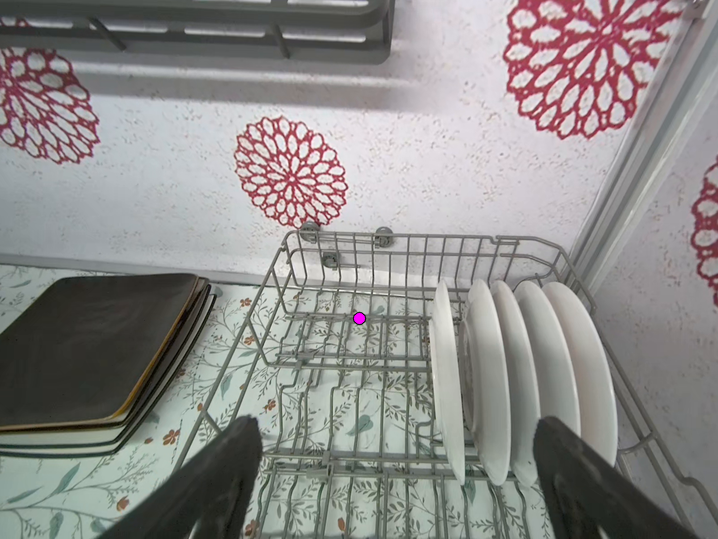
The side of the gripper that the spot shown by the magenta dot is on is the left.
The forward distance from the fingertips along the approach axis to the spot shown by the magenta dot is 321 mm.
